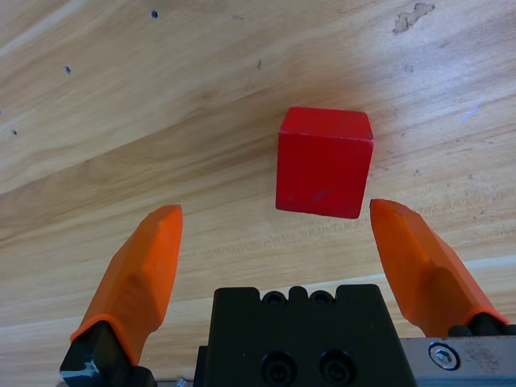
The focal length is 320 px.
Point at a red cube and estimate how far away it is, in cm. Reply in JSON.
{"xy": [324, 163], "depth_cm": 13.6}
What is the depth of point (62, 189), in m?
0.24
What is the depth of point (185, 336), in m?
0.30
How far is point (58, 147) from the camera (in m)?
0.22
